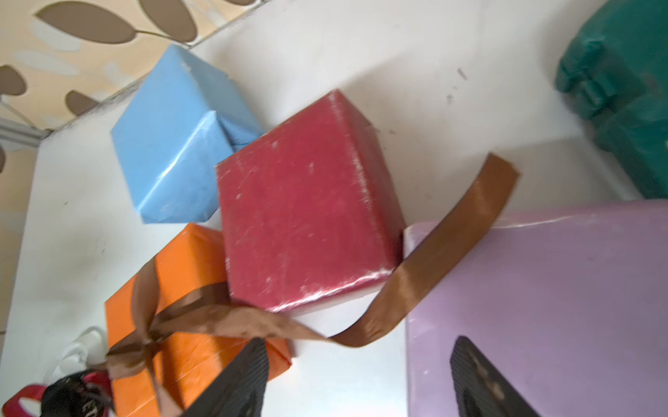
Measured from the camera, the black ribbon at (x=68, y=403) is 37 cm away.
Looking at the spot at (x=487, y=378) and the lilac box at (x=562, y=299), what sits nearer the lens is the spot at (x=487, y=378).
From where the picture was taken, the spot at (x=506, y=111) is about 20 cm away.
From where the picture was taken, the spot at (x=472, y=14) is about 23 cm away.
